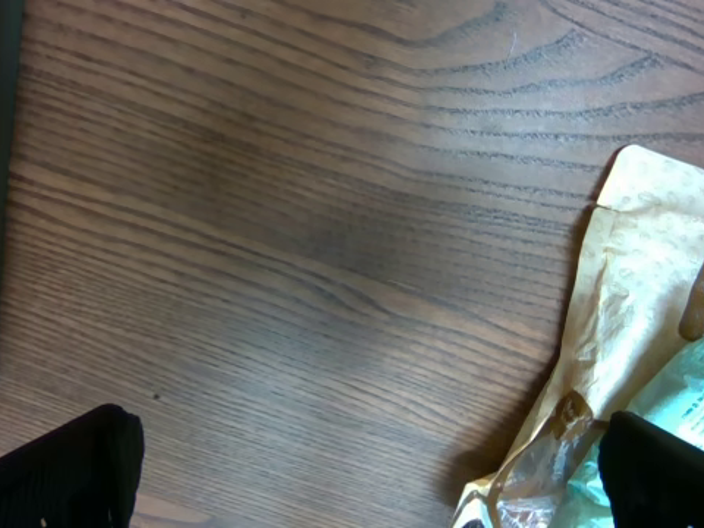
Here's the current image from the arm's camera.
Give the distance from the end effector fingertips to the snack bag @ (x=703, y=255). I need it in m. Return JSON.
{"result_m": 0.169}
